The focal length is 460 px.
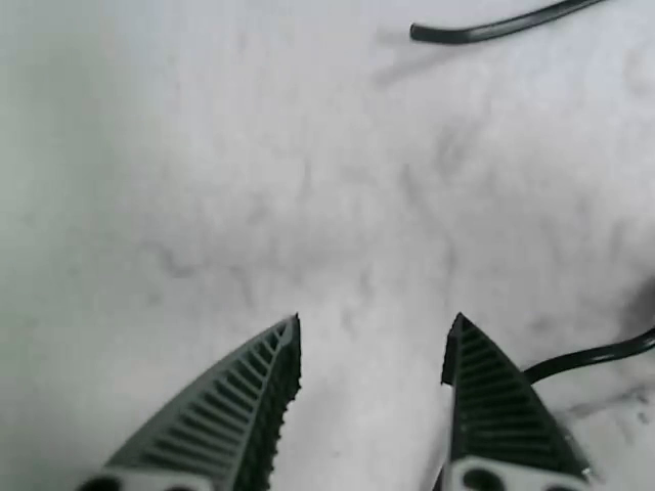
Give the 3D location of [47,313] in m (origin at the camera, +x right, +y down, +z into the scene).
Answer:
(-0.098, 0.027, 0.170)

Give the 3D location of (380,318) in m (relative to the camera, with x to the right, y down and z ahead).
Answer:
(0.021, 0.026, 0.156)

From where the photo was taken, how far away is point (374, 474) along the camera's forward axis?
159 millimetres

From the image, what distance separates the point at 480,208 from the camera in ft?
0.494

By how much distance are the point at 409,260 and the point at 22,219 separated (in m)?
0.139

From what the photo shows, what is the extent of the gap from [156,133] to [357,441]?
12.6 cm

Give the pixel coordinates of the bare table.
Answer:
(204,153)

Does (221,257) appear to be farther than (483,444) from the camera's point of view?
Yes

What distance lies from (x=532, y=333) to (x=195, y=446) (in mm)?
114

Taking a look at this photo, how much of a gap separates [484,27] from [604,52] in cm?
3.7

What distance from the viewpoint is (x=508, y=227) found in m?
0.150

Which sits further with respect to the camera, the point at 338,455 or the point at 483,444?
the point at 338,455

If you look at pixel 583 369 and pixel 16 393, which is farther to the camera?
pixel 16 393

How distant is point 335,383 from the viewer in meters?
0.159

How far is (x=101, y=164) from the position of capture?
6.45 inches

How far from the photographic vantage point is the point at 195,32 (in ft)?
0.510

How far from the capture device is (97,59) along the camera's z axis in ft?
0.528

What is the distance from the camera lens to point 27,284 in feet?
0.558
